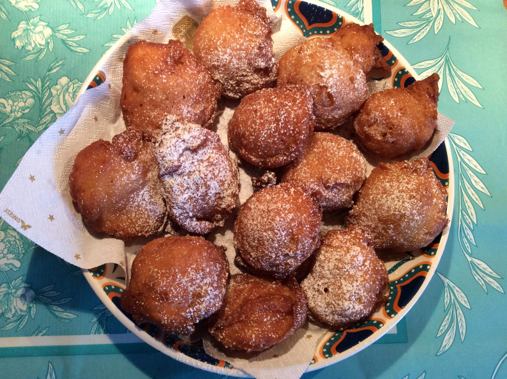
Query: Estimate the distance from the camera to the fried doughnut at (195,175). Give it in inches. Just the number.
Result: 11.8
Query: How far away from the viewer does pixel (124,14) sit in inches? Just the number.
Result: 15.7
Query: Which of pixel (430,34) and pixel (159,317) is at the front, depth-wise?
Result: pixel (159,317)
Query: Guess how far pixel (236,56) is from the lens. Give it in inches. Just the number.
Result: 12.8
Query: For the log: distance between the fried doughnut at (195,175) and pixel (236,56) in inches? Just the number.
Result: 3.9
Query: Report the point-to-point distance between pixel (159,317) and pixel (124,14). Give it in inches. Just the number.
Result: 10.9
